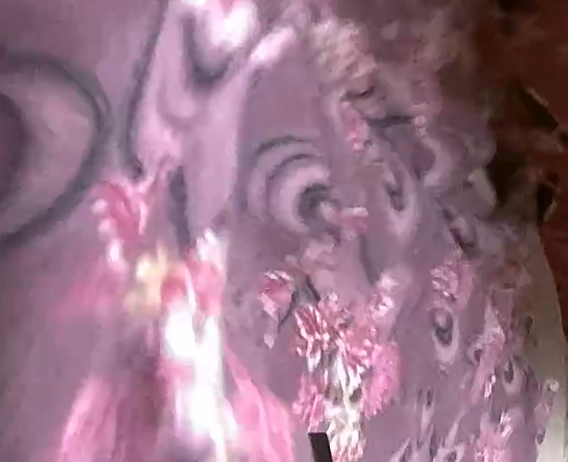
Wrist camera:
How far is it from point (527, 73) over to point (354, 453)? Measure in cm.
Straight line: 23.3 cm.
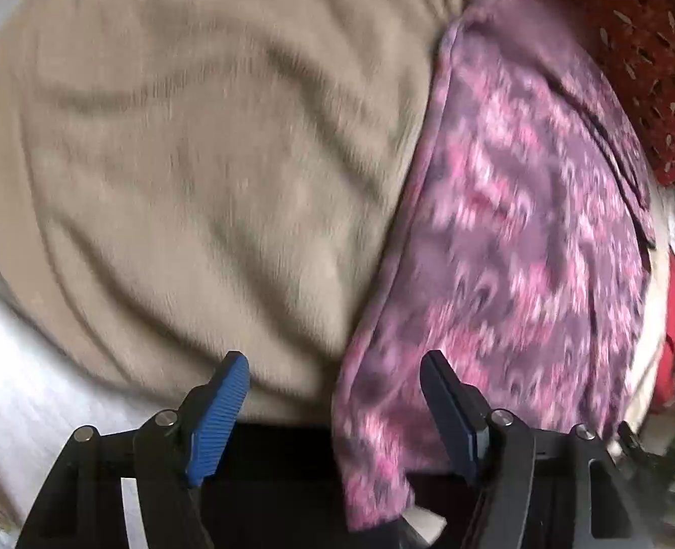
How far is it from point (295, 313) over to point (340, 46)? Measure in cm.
Straight line: 15.7 cm.
